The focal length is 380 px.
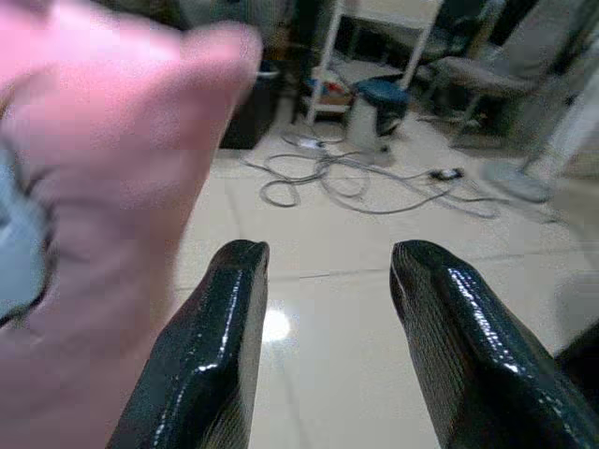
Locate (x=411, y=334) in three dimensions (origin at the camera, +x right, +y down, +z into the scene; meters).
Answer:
(0.026, 0.026, 0.088)

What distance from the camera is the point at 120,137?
0.534ft

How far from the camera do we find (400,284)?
98mm

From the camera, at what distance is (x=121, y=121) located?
0.161 m

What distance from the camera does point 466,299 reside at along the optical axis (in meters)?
0.067

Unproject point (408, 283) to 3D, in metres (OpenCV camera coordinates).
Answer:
(0.026, 0.015, 0.089)

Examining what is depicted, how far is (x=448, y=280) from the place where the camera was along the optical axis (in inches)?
2.81

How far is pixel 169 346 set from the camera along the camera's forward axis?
6.1cm

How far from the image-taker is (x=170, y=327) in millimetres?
64

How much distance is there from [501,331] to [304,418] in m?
0.905

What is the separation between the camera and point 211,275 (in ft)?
0.239

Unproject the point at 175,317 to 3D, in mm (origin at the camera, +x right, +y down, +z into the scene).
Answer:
(-22, 17, 66)

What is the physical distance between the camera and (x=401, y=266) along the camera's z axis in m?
0.095
